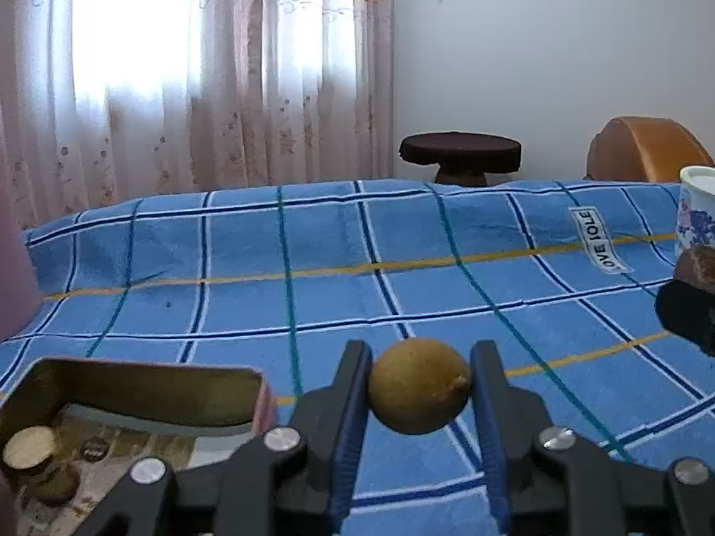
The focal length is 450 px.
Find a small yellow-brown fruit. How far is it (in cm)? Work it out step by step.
Location: (420, 395)
Endpoints: (419, 337), (419, 435)
Apparent size = 435 - 337 = 98 px
Real size ~ 2.4 cm
Depth = focal length * real size / apparent size = 450 * 2.4 / 98 = 11.0 cm
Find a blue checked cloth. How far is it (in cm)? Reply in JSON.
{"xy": [361, 269], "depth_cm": 39.6}
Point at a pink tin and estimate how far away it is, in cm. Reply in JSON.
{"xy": [67, 444], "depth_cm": 17.4}
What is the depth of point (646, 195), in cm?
49.7
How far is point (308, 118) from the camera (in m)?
1.84
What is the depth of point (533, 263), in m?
0.42
